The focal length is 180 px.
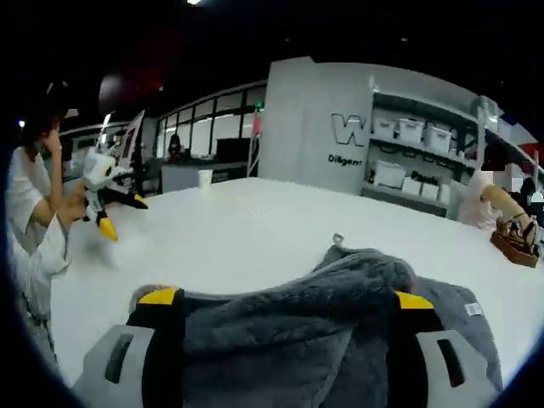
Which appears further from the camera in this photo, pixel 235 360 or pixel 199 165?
pixel 199 165

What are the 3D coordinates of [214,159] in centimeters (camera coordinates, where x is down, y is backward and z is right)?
(-91.2, -283.9, -116.4)

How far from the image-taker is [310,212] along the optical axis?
1.976 ft

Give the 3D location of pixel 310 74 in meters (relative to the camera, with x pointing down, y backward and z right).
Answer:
(-2.186, -2.202, 0.445)

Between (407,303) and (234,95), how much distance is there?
473.5 centimetres

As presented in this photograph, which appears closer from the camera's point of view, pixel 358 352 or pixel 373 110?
pixel 358 352

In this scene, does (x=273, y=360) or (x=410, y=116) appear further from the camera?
(x=410, y=116)

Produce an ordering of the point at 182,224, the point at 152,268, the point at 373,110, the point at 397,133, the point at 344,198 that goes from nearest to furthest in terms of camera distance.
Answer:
the point at 152,268, the point at 182,224, the point at 344,198, the point at 397,133, the point at 373,110

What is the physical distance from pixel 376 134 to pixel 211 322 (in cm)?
226.5

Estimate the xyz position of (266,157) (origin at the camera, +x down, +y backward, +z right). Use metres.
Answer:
(-0.908, -2.875, -0.265)

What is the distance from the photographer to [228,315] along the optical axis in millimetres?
161

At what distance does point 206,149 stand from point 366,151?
13.805ft

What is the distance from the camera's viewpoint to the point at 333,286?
167 mm

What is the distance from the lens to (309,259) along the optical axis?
33.1cm

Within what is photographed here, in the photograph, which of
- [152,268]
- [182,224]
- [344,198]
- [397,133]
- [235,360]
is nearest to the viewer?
[235,360]

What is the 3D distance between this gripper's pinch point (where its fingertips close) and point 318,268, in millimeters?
181

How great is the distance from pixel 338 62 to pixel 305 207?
2.826m

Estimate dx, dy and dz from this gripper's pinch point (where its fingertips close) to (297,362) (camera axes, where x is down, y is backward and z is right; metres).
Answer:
(0.088, 0.000, 0.003)

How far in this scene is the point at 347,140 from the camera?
2.372 meters

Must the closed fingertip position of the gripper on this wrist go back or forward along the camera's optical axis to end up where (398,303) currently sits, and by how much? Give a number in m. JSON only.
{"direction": "back", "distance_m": 0.050}

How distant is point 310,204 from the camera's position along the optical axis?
692mm

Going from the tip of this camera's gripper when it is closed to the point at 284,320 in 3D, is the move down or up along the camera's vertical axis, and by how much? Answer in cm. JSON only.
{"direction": "down", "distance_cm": 4.9}

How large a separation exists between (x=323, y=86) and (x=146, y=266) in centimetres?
299.8

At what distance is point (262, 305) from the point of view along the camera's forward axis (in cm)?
16.5

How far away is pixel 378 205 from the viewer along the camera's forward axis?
797 millimetres

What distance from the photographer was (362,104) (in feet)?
6.868

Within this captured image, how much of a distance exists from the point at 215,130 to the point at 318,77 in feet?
9.880
